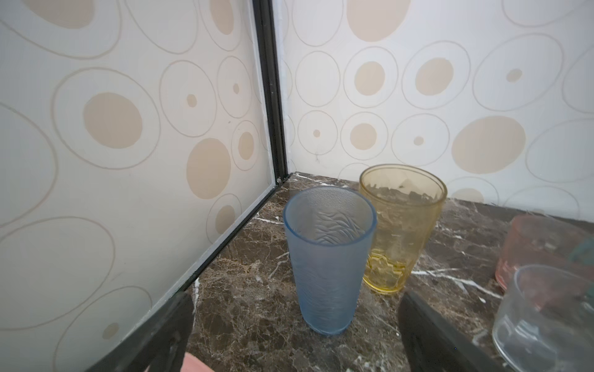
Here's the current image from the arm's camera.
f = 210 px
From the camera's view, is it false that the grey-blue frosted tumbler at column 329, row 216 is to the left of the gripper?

Yes.

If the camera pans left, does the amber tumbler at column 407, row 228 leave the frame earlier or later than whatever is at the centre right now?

Earlier.

